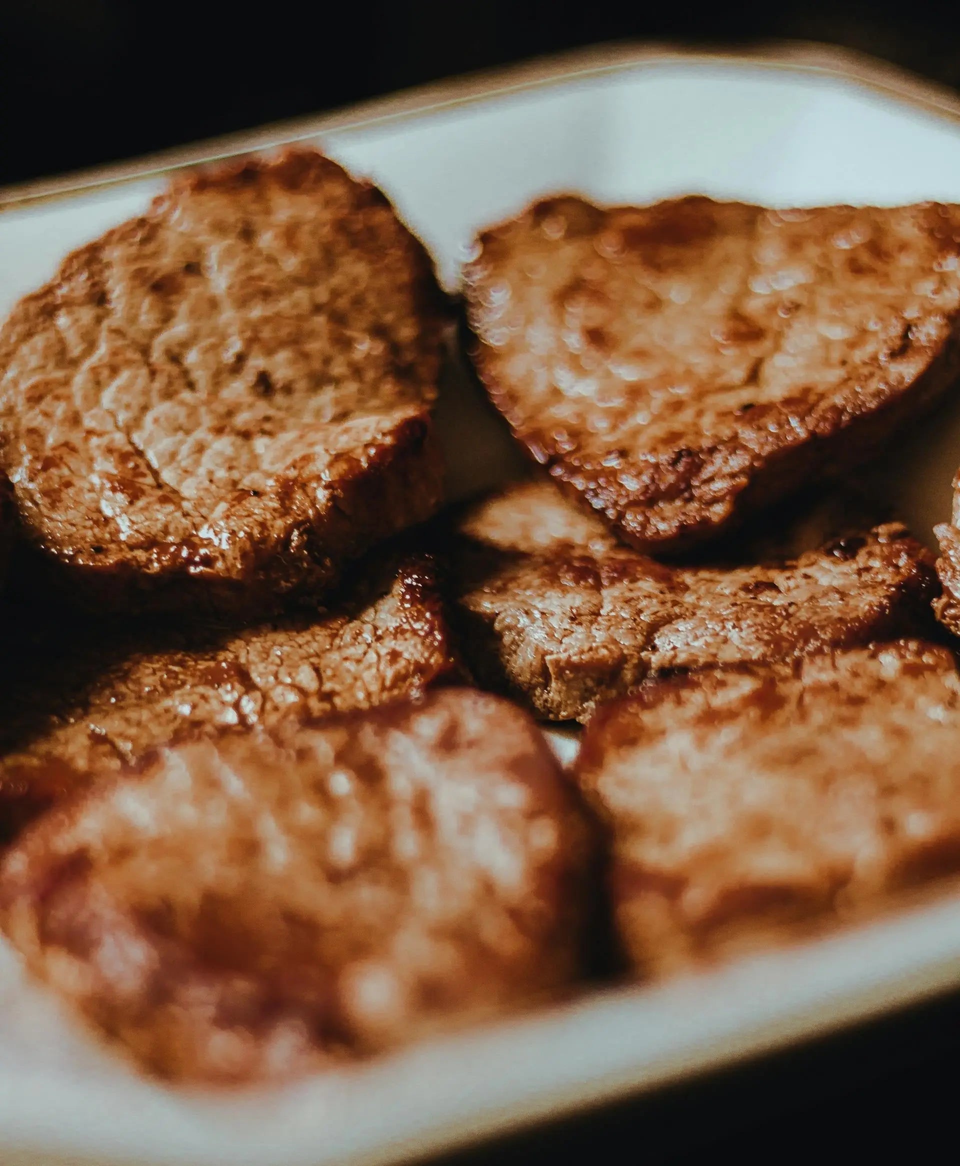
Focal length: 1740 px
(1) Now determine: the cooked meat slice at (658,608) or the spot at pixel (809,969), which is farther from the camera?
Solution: In terms of distance to the camera, between the cooked meat slice at (658,608) and the spot at pixel (809,969) the larger belongs to the cooked meat slice at (658,608).
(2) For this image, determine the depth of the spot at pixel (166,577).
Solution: Seen from the camera, the spot at pixel (166,577) lies at a depth of 26.5 centimetres.
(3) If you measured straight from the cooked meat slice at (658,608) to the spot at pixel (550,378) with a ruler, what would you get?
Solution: As the crow flies, the cooked meat slice at (658,608) to the spot at pixel (550,378) is 5.4 centimetres.
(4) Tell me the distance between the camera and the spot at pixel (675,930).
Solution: The spot at pixel (675,930) lies at roughly 21.6 centimetres from the camera.
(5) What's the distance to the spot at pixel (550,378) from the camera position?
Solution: In this image, the depth of the spot at pixel (550,378) is roughly 30.5 centimetres.
